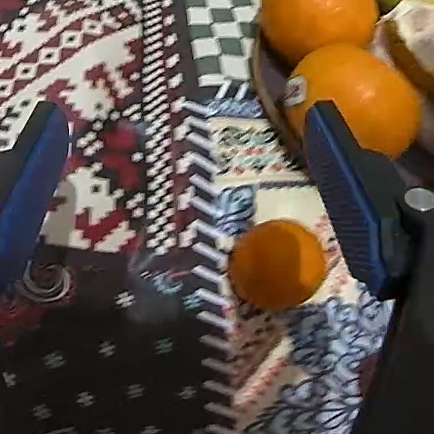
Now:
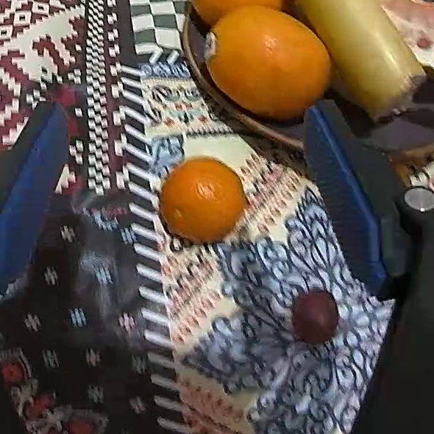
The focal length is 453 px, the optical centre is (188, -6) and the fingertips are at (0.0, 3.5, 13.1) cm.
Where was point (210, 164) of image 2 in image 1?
[286, 223]
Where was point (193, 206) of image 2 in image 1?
[265, 268]
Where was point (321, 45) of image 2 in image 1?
[412, 91]
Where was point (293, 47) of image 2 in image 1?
[382, 90]
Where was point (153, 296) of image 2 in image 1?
[217, 366]
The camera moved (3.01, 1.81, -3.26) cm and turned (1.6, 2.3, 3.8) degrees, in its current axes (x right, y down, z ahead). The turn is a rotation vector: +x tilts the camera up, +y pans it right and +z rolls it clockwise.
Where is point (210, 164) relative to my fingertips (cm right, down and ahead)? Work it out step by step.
In image 1: (286, 223)
Lens distortion: too large to triangulate
Depth by eye ≈ 18.0 cm
Right of the camera ≈ 0.9 cm
Down from the camera ≈ 7.1 cm
From the fingertips = (right, down, depth) - fingertips = (0.9, 7.1, 18.0) - (0.0, 3.5, 13.1) = (0.9, 3.6, 4.9) cm
Between the fingers? no
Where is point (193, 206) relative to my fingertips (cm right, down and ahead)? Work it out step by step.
In image 1: (265, 268)
Lens distortion: too large to triangulate
Depth by eye ≈ 16.7 cm
Right of the camera ≈ 0.2 cm
Down from the camera ≈ 8.5 cm
From the fingertips = (right, down, depth) - fingertips = (0.2, 8.5, 16.7) - (0.0, 3.5, 13.1) = (0.2, 5.0, 3.6) cm
Between the fingers? no
